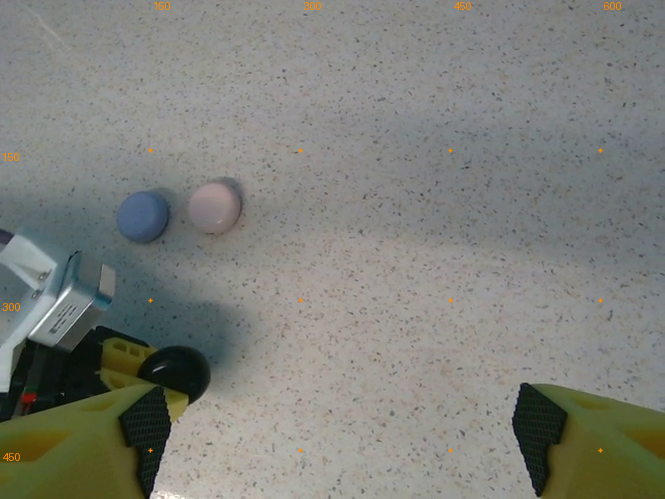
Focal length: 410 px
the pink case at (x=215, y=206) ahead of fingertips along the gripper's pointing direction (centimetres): 27
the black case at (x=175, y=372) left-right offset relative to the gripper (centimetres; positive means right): -11
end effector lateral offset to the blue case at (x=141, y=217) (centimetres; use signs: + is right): -18
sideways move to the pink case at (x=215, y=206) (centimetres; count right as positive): -11
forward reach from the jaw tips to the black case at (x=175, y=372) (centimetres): 14
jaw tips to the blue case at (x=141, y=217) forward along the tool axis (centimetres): 28
